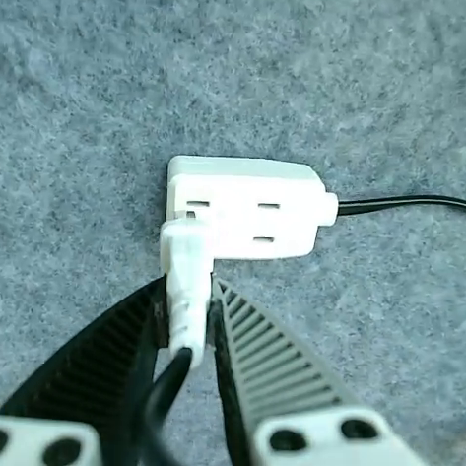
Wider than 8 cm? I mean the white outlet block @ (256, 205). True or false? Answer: false
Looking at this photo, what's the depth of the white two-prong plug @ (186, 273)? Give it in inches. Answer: 4.7
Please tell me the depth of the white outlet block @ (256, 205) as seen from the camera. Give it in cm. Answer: 13.7
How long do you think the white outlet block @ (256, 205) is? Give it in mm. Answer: 57
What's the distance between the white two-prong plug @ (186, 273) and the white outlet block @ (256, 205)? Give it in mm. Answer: 33
